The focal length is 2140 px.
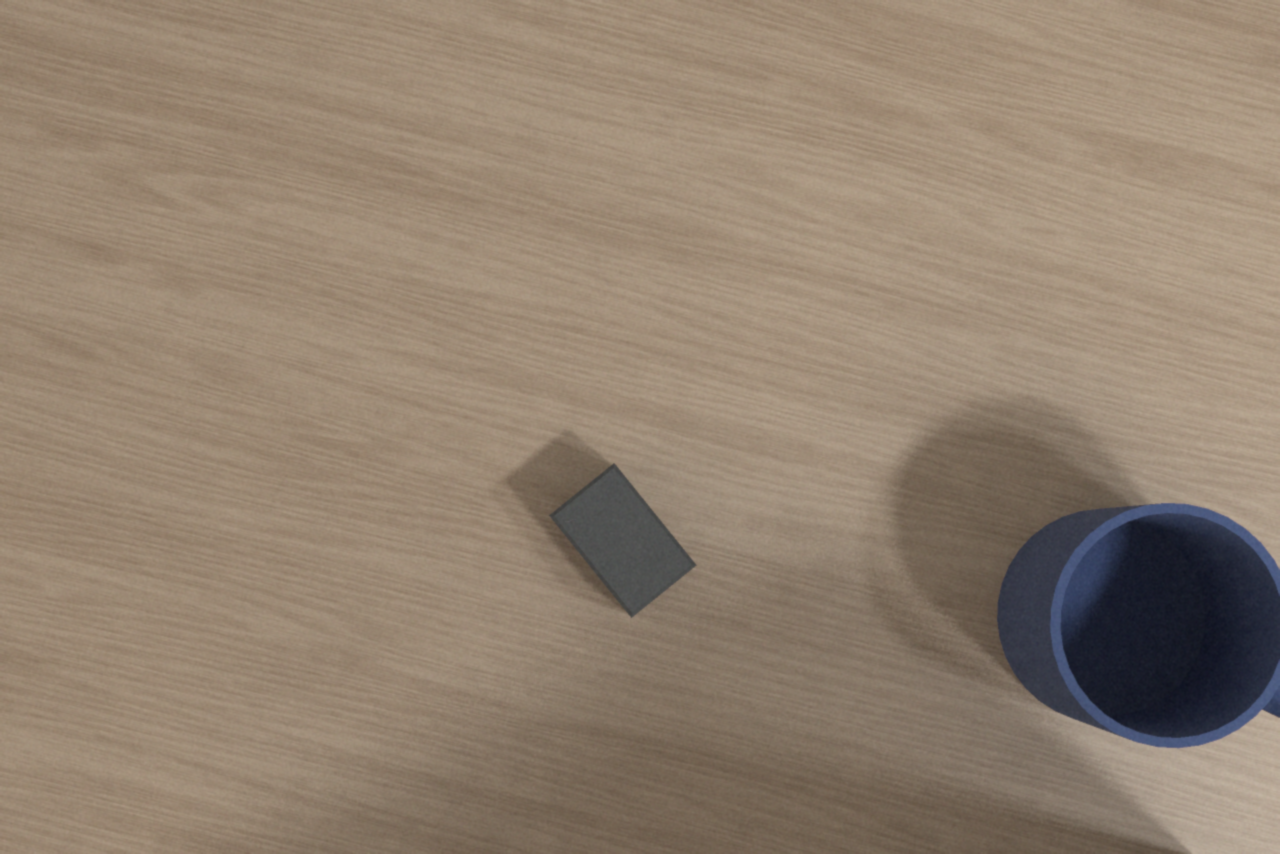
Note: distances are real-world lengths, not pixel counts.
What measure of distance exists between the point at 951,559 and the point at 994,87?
162 millimetres

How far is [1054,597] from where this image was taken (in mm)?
633

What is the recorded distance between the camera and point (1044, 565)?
0.664 meters

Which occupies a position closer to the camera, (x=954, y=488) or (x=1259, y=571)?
(x=1259, y=571)

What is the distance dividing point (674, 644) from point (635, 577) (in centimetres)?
4.2

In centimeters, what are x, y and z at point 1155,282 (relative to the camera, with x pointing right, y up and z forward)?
(17.6, 4.9, 72.9)

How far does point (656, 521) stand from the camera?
0.690 m

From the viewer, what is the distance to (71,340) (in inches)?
28.52

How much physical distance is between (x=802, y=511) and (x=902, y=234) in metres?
0.100

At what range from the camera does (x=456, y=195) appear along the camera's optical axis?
72.9 cm

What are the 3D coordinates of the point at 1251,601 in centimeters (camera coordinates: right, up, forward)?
(19.0, -5.4, 66.4)

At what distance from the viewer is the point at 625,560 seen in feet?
2.262

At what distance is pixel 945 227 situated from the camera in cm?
72.9

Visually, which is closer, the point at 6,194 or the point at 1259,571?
the point at 1259,571

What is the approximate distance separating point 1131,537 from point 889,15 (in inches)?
7.71

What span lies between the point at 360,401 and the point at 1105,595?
0.259 m

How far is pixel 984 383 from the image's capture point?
0.726 m

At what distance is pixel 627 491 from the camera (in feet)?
2.266

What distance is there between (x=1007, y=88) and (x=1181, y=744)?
235 millimetres

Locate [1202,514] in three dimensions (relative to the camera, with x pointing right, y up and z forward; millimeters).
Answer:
(167, -26, 635)

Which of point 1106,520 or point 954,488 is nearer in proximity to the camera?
point 1106,520
